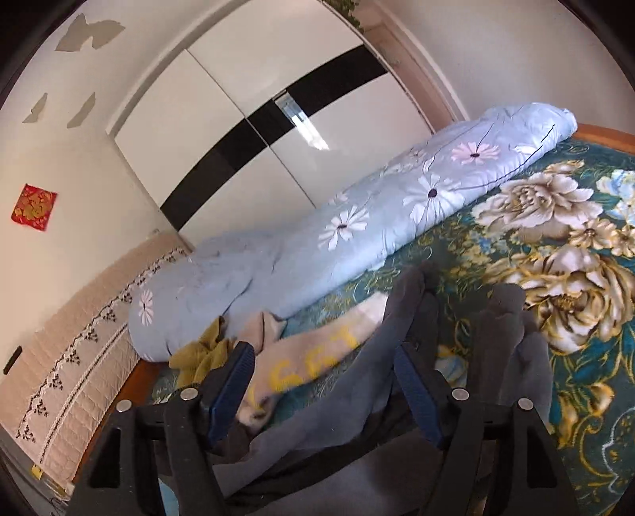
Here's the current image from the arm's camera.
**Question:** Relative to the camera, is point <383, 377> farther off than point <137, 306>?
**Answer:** no

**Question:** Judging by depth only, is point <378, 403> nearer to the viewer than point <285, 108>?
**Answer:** yes

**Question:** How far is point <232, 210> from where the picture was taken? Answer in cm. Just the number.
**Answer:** 172.7

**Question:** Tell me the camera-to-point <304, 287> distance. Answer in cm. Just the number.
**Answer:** 59.1

